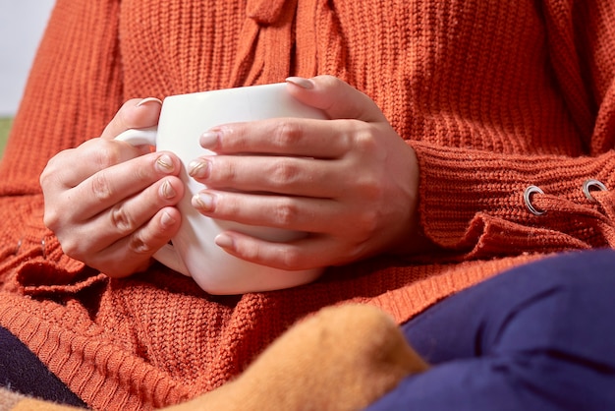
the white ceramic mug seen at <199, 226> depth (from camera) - 53.5 centimetres
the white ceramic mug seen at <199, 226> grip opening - 10.1 centimetres
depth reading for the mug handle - 57.5 centimetres
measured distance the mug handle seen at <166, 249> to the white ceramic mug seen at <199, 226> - 4.8 centimetres
